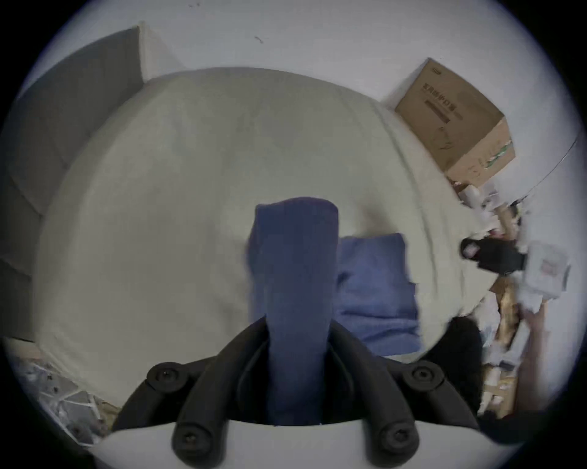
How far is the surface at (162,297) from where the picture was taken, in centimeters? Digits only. 17.0
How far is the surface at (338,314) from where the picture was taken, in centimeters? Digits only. 22.6
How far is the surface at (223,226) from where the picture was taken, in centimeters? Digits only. 23.2
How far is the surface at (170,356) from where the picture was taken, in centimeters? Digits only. 14.3
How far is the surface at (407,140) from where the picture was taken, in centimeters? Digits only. 59.8
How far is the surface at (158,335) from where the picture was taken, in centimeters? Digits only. 14.9
